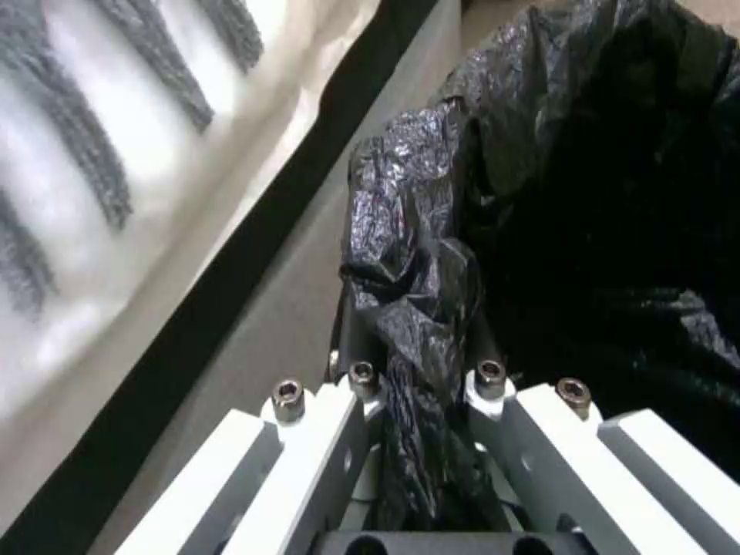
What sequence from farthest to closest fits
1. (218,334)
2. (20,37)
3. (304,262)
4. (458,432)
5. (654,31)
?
1. (304,262)
2. (218,334)
3. (20,37)
4. (654,31)
5. (458,432)

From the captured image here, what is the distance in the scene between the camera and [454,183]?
116 millimetres

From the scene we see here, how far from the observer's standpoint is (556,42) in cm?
12.8

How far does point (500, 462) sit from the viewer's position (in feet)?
0.302

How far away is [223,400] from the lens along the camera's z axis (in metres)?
0.348

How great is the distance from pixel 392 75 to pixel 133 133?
0.453m

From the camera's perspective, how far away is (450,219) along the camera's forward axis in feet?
0.366

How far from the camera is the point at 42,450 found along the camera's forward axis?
20.1 centimetres

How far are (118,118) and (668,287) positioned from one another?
11.71 inches

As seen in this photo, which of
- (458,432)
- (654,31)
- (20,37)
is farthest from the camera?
(20,37)

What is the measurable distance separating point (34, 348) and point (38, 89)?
9.1cm

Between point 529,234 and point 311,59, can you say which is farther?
point 311,59

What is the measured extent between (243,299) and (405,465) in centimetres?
28.8

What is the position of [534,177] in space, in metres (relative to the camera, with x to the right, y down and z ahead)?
(0.060, -0.029, 0.138)

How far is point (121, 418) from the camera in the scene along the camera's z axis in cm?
25.3

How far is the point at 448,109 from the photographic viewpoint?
124mm

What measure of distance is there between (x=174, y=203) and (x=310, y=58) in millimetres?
175

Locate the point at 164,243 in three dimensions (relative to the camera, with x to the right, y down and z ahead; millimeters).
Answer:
(-127, -18, 230)

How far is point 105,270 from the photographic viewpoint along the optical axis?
0.200 meters

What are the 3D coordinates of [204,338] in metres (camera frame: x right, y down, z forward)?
(-0.139, 0.035, 0.312)

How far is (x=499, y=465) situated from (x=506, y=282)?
10.3 cm

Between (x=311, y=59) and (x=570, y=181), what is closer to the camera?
(x=570, y=181)

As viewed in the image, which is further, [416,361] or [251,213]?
[251,213]
